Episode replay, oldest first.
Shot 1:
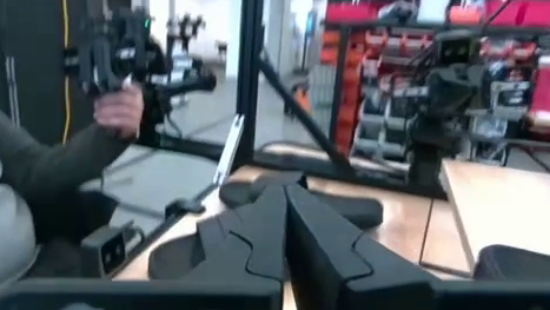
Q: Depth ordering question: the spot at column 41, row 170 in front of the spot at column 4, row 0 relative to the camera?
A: Yes
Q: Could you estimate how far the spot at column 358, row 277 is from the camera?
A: Approx. 60 mm
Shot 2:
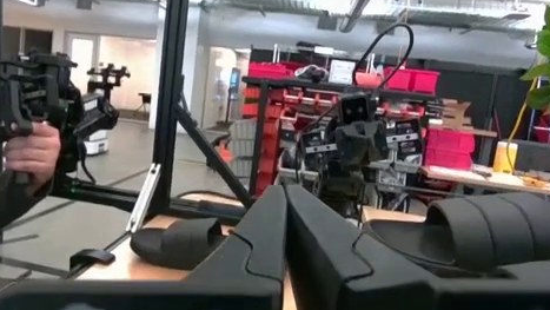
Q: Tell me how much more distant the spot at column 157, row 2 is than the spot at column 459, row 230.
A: Approx. 3966 mm
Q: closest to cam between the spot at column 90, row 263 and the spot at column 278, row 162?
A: The spot at column 90, row 263
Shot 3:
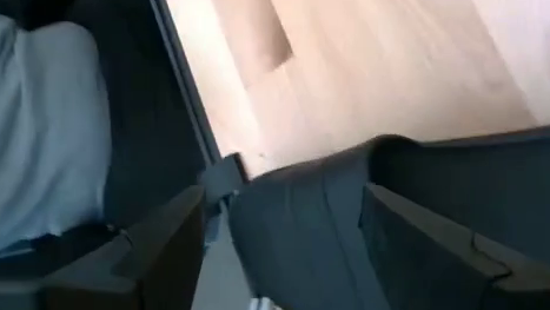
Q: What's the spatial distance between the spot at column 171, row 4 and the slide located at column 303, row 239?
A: Approx. 220 mm
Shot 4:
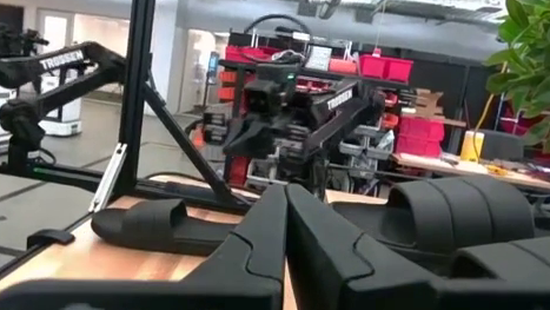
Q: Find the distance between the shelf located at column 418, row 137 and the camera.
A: Approx. 2310 mm
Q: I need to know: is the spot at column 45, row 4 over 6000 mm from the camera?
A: No
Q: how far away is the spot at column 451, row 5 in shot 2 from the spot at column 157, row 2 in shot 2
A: Approx. 3204 mm
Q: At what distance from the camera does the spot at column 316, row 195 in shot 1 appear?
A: Approx. 613 mm
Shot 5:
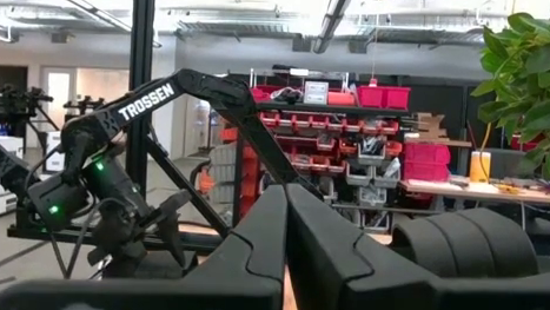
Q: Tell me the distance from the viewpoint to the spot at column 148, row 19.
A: Approx. 714 mm
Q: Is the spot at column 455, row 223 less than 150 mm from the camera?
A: No
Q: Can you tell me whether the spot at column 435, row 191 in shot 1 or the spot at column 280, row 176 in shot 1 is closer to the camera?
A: The spot at column 280, row 176 in shot 1
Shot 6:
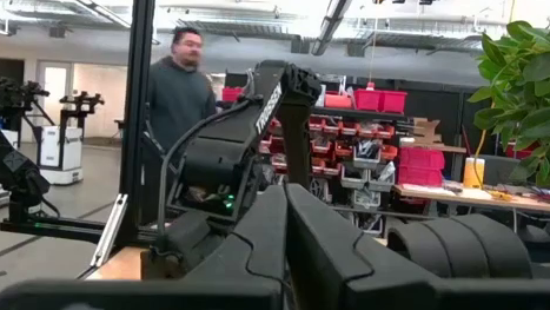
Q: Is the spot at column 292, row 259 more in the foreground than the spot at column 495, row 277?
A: Yes
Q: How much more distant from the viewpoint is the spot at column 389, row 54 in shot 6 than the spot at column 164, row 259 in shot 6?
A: Approx. 3929 mm
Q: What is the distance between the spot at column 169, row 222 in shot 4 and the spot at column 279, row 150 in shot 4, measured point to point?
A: Approx. 197 mm
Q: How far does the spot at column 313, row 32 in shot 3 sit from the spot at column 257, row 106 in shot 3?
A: Approx. 63 mm
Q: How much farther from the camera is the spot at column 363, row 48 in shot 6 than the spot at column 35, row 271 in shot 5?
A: 1964 mm
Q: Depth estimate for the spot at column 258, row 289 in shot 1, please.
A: Approx. 35 mm
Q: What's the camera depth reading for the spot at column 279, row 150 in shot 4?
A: Approx. 595 mm
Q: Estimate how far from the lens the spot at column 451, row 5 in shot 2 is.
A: Approx. 3974 mm
